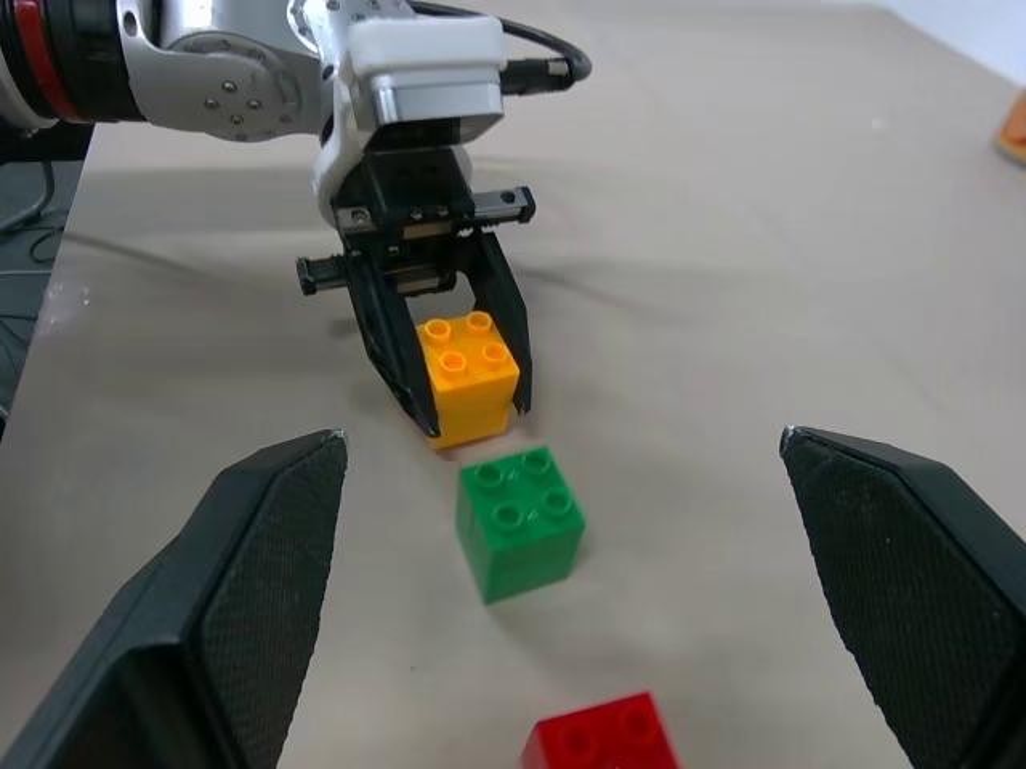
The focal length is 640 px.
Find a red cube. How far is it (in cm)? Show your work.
Position in the image: (614, 736)
Endpoints: (533, 731), (662, 731)
Apparent size = 662 - 533 = 129 px
Physical size ~ 3.0 cm
Depth = focal length * physical size / apparent size = 640 * 3.0 / 129 = 14.9 cm
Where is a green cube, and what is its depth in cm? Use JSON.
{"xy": [518, 516], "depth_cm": 19.1}
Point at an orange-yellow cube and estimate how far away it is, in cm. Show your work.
Position in the image: (472, 367)
Endpoints: (464, 317), (478, 438)
Apparent size = sqrt((478 - 464)**2 + (438 - 317)**2) = 122 px
Physical size ~ 4.6 cm
Depth = focal length * physical size / apparent size = 640 * 4.6 / 122 = 24.1 cm
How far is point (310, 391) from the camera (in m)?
0.252
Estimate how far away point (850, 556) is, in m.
0.083
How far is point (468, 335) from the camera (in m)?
0.237
